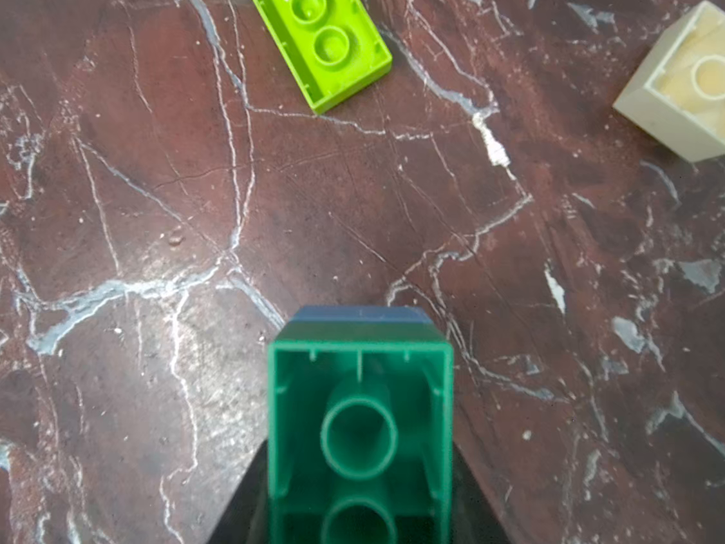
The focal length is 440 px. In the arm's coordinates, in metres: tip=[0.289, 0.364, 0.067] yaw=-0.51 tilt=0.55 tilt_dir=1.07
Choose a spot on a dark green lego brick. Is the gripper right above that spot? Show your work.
Dark green lego brick: at (360, 369)
Spot straight below the gripper: (358, 462)
Offset right in the image ≈ 0.000 m
Offset up in the image ≈ 0.023 m
Image right, in the arm's axes = (cos(yaw), sin(yaw)) = (cos(-0.51), sin(-0.51)) = (0.873, -0.488)
Image up, in the arm's axes = (-sin(yaw), cos(yaw)) = (0.488, 0.873)
Move = offset right × image right + offset up × image up = 0.000 × (0.873, -0.488) + 0.023 × (0.488, 0.873) = (0.011, 0.020) m
New position = tip + move = (0.289, 0.364) + (0.011, 0.020) = (0.300, 0.384) m
Distance to move = √(0.011² + 0.020²) = 0.023 m
Lined up (within 0.02 m)? 0.023 ≥ 0.02, so no
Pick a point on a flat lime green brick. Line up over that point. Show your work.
Flat lime green brick: at (310, 5)
Spot straight below the gripper: (358, 462)
Offset right in the image ≈ -0.018 m
Offset up in the image ≈ 0.125 m
Image right, in the arm's axes = (cos(yaw), sin(yaw)) = (cos(-0.51), sin(-0.51)) = (0.873, -0.488)
Image up, in the arm's axes = (-sin(yaw), cos(yaw)) = (0.488, 0.873)
Move = offset right × image right + offset up × image up = -0.018 × (0.873, -0.488) + 0.125 × (0.488, 0.873) = (0.045, 0.118) m
New position = tip + move = (0.289, 0.364) + (0.045, 0.118) = (0.334, 0.482) m
Distance to move = √(0.045² + 0.118²) = 0.126 m
Lined up to begin with (within 0.02 m)? 0.126 ≥ 0.02, so no
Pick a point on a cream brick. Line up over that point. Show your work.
Cream brick: at (704, 80)
Spot straight below the gripper: (358, 462)
Offset right in the image ≈ 0.105 m
Offset up in the image ≈ 0.092 m
Image right, in the arm's axes = (cos(yaw), sin(yaw)) = (cos(-0.51), sin(-0.51)) = (0.873, -0.488)
Image up, in the arm's axes = (-sin(yaw), cos(yaw)) = (0.488, 0.873)
Move = offset right × image right + offset up × image up = 0.105 × (0.873, -0.488) + 0.092 × (0.488, 0.873) = (0.137, 0.029) m
New position = tip + move = (0.289, 0.364) + (0.137, 0.029) = (0.426, 0.393) m
Distance to move = √(0.137² + 0.029²) = 0.140 m
Lined up to begin with (within 0.02 m)? 0.140 ≥ 0.02, so no
